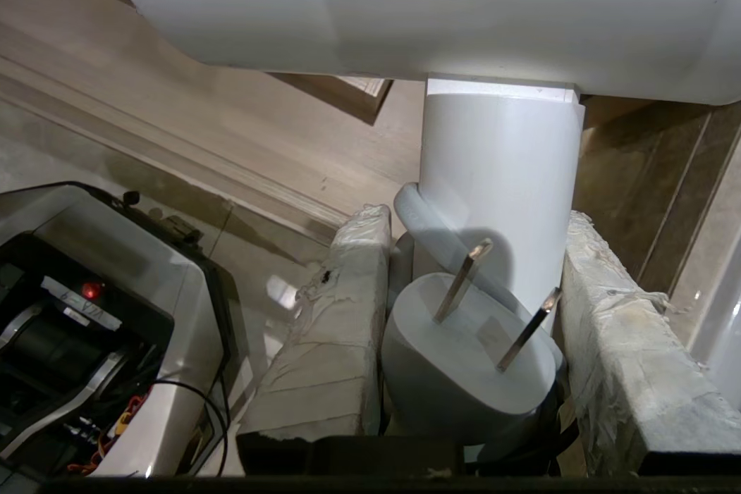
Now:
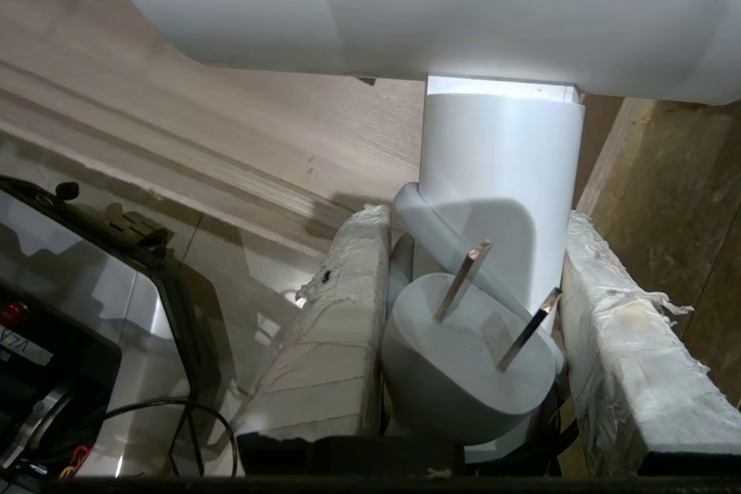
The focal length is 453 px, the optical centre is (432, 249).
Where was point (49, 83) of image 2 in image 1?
[132, 117]
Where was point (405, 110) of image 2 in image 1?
[398, 147]
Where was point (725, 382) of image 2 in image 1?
hidden
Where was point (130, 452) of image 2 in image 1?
[176, 402]
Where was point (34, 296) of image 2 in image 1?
[109, 276]
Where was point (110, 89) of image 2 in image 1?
[177, 122]
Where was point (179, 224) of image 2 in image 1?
[208, 226]
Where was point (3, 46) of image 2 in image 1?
[102, 89]
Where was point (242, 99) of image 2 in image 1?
[276, 133]
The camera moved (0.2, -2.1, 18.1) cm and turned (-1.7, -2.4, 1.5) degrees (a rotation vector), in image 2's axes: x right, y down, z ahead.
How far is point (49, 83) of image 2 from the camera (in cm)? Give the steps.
Match in image 1: (132, 117)
Lens distortion: too large to triangulate
Depth by eye ≈ 49.3 cm
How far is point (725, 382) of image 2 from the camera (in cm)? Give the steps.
Match in image 1: hidden, so can't triangulate
Depth by eye ≈ 34.7 cm
